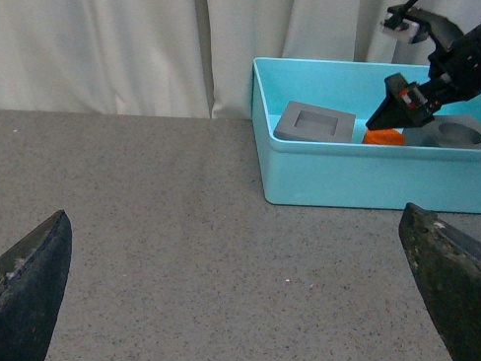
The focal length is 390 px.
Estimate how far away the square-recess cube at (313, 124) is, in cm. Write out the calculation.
Actual span ≈ 8.9 cm
Edges: (280, 118), (352, 133)
Span in the image = √((352 − 280)² + (133 − 118)²) = 74 px
Depth = focal length × actual span / span in the image = 390 × 8.9 / 74 = 46.9 cm
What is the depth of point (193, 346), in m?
0.338
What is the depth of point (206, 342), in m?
0.341
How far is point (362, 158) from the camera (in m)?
0.433
